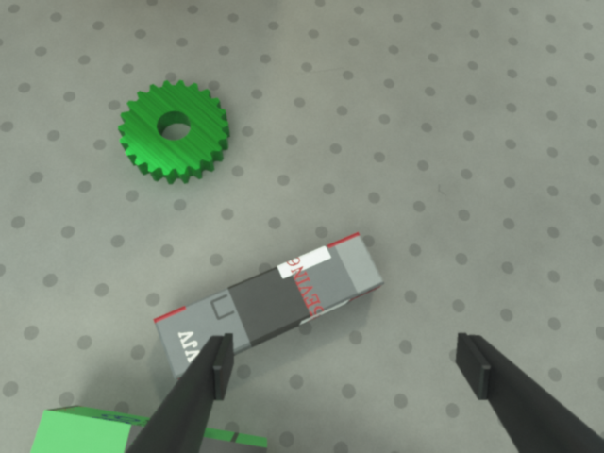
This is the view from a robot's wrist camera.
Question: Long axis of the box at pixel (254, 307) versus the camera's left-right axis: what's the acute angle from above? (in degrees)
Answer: Approximately 25°.

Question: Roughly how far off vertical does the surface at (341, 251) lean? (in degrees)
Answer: Approximately 90°.

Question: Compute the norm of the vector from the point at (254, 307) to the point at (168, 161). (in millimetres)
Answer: Approximately 60mm.

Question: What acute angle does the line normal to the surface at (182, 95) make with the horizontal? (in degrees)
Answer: Approximately 90°.

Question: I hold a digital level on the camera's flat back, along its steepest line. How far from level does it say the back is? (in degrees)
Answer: Approximately 19°.

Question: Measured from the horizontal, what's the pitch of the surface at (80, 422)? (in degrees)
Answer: Approximately 1°.

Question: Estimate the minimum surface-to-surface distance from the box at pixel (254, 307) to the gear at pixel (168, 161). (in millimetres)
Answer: Approximately 44mm.

